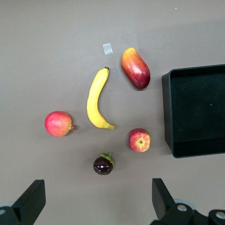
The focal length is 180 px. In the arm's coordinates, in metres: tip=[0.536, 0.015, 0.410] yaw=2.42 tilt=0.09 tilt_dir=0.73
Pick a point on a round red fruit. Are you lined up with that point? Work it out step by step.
Round red fruit: pixel (58, 124)
Where the gripper would land: (109, 110)
Offset right in the image: about -0.143 m
Offset up in the image: about -0.023 m
Image right, in the arm's axes = (cos(yaw), sin(yaw)) = (cos(2.42), sin(2.42)) = (-0.751, 0.661)
Image up, in the arm's axes = (-sin(yaw), cos(yaw)) = (-0.661, -0.751)
Move = offset right * image right + offset up * image up = -0.143 * (-0.751, 0.661) + (-0.023) * (-0.661, -0.751) = (0.123, -0.077) m
Target = tip + move = (0.536, 0.015) + (0.123, -0.077) = (0.659, -0.062) m
Distance to move = sqrt(0.123^2 + (-0.077)^2) = 0.145 m
Lined up (within 0.02 m)? 0.145 >= 0.02, so no
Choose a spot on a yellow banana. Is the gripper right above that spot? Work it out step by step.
Yellow banana: pixel (95, 98)
Where the gripper would land: (109, 110)
Offset right in the image: about -0.038 m
Offset up in the image: about 0.044 m
Image right, in the arm's axes = (cos(yaw), sin(yaw)) = (cos(2.42), sin(2.42)) = (-0.751, 0.661)
Image up, in the arm's axes = (-sin(yaw), cos(yaw)) = (-0.661, -0.751)
Move = offset right * image right + offset up * image up = -0.038 * (-0.751, 0.661) + 0.044 * (-0.661, -0.751) = (-0.001, -0.058) m
Target = tip + move = (0.536, 0.015) + (-0.001, -0.058) = (0.535, -0.043) m
Distance to move = sqrt((-0.001)^2 + (-0.058)^2) = 0.058 m
Lined up (within 0.02 m)? 0.058 >= 0.02, so no
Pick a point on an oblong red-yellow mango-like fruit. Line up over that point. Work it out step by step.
Oblong red-yellow mango-like fruit: pixel (135, 68)
Where the gripper would land: (109, 110)
Offset right in the image: about 0.074 m
Offset up in the image: about 0.125 m
Image right, in the arm's axes = (cos(yaw), sin(yaw)) = (cos(2.42), sin(2.42)) = (-0.751, 0.661)
Image up, in the arm's axes = (-sin(yaw), cos(yaw)) = (-0.661, -0.751)
Move = offset right * image right + offset up * image up = 0.074 * (-0.751, 0.661) + 0.125 * (-0.661, -0.751) = (-0.138, -0.045) m
Target = tip + move = (0.536, 0.015) + (-0.138, -0.045) = (0.398, -0.030) m
Distance to move = sqrt((-0.138)^2 + (-0.045)^2) = 0.145 m
Lined up before the move (within 0.02 m)? 0.145 >= 0.02, so no
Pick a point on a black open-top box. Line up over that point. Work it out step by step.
Black open-top box: pixel (168, 113)
Where the gripper would land: (109, 110)
Offset right in the image: about 0.165 m
Offset up in the image: about 0.004 m
Image right, in the arm's axes = (cos(yaw), sin(yaw)) = (cos(2.42), sin(2.42)) = (-0.751, 0.661)
Image up, in the arm's axes = (-sin(yaw), cos(yaw)) = (-0.661, -0.751)
Move = offset right * image right + offset up * image up = 0.165 * (-0.751, 0.661) + 0.004 * (-0.661, -0.751) = (-0.127, 0.106) m
Target = tip + move = (0.536, 0.015) + (-0.127, 0.106) = (0.409, 0.121) m
Distance to move = sqrt((-0.127)^2 + 0.106^2) = 0.165 m
Lined up before the move (within 0.02 m)? 0.165 >= 0.02, so no
